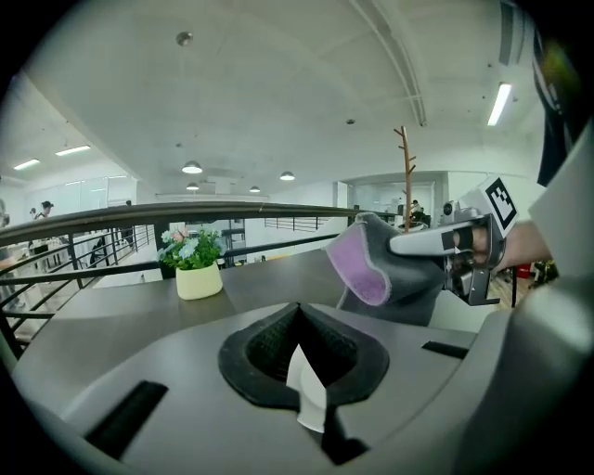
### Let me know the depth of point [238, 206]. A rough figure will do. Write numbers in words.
Sixty-one centimetres

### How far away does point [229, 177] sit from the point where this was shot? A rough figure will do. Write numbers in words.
Five hundred eighty-one centimetres

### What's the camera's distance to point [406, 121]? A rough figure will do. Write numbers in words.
Two hundred fifty-five centimetres

